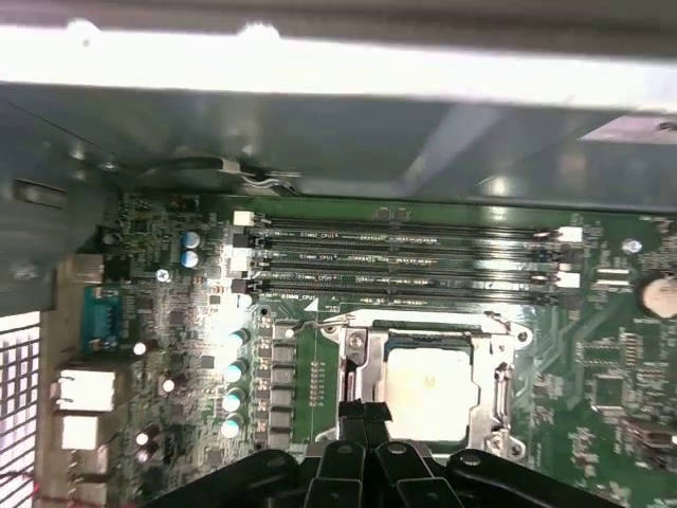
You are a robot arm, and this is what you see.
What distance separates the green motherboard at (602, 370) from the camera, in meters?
It's about 0.207 m away.

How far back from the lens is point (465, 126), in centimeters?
Its depth is about 10.3 cm.

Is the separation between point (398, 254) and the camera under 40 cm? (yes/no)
yes

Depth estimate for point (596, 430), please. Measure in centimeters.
It's roughly 20.7 cm from the lens.

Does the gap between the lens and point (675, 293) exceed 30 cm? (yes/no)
no

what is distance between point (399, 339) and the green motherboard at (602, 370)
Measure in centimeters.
Straight line: 10.4 cm.

